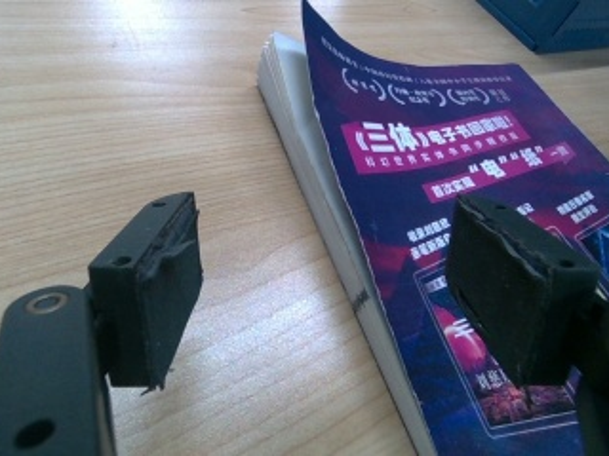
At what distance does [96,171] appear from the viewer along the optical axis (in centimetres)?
15.9

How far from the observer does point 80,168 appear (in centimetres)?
15.8

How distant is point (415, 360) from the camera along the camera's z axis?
0.435 feet

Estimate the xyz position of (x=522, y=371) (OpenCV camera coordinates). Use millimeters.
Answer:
(41, 27, 78)

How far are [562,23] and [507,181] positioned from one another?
17.7 centimetres

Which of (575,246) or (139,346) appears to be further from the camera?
(575,246)

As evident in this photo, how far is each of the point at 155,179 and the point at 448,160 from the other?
13.3cm

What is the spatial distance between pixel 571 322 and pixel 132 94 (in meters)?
0.186

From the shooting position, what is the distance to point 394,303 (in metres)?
0.140

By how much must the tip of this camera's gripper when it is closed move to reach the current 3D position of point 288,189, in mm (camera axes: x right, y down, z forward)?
(-10, -12, 69)

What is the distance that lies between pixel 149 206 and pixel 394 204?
0.101m

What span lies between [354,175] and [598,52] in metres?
0.314

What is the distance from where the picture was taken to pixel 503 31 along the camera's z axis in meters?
0.322

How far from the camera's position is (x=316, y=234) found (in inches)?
6.56

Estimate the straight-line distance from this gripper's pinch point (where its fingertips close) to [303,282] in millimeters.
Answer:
52

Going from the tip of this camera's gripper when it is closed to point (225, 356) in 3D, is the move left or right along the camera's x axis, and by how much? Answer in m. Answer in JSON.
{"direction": "left", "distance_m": 0.028}

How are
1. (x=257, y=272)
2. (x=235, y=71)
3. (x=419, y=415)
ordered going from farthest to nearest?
(x=235, y=71)
(x=257, y=272)
(x=419, y=415)

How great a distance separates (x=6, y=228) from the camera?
0.452 ft

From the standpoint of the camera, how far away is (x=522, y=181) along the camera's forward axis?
0.204 metres

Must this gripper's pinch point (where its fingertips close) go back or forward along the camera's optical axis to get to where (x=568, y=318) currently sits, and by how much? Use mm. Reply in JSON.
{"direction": "back", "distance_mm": 35}

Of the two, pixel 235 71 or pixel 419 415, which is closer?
pixel 419 415

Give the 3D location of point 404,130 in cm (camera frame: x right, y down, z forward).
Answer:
(4.8, -4.7, 19.9)

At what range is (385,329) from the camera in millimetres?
136

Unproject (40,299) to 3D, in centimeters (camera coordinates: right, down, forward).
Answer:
(-4.6, 1.2, 7.0)

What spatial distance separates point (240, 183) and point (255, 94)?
0.059 metres

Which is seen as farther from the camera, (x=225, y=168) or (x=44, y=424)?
(x=225, y=168)

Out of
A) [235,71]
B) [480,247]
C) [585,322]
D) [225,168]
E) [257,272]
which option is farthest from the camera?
[235,71]
